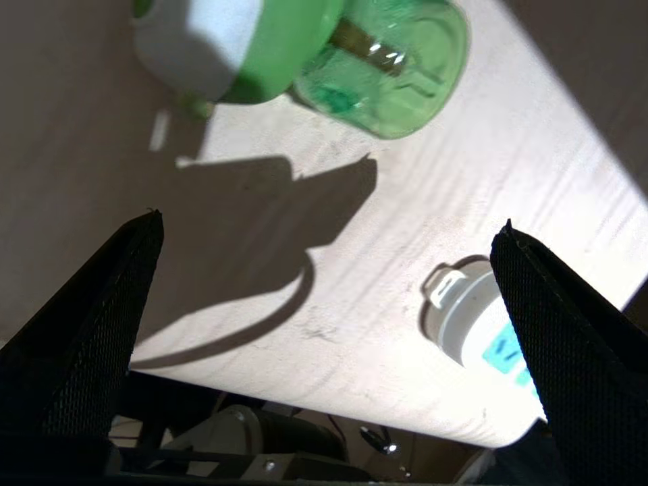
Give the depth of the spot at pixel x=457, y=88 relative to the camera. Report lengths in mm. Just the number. 188
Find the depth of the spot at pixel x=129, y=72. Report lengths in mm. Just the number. 127
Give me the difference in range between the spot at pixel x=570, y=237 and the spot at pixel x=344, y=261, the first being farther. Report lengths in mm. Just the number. 75
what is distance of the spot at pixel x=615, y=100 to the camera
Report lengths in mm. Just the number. 241
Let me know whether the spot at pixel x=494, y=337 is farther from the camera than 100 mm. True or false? true
